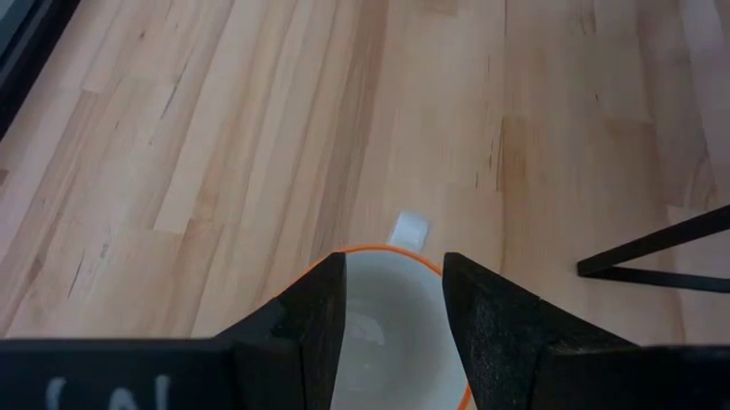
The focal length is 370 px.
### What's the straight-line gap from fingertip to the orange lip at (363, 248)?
~2.2 in

